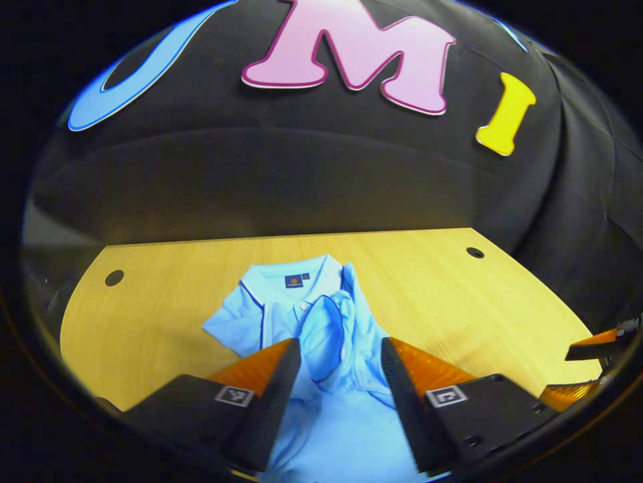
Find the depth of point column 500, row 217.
506 millimeters
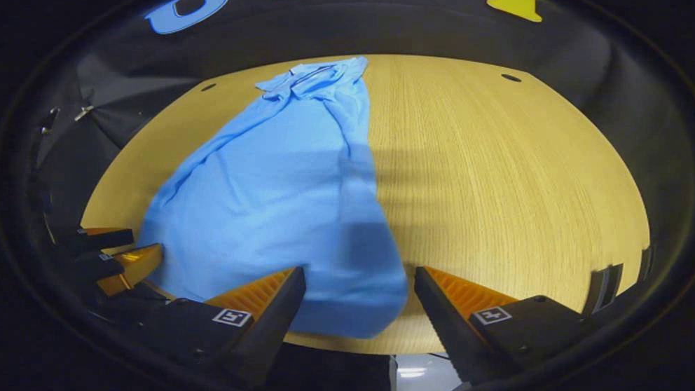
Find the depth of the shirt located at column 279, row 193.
222 millimeters
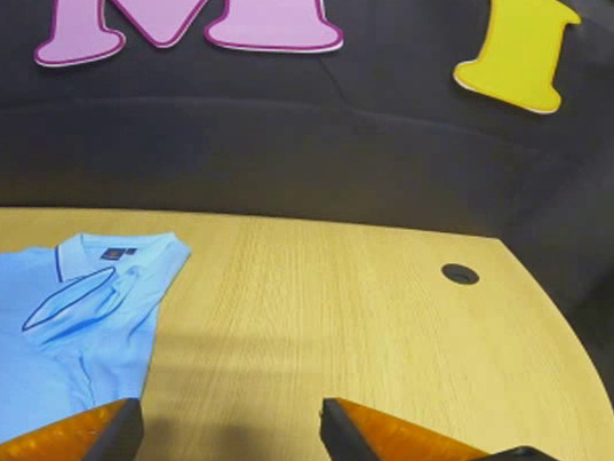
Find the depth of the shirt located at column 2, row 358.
235 millimeters
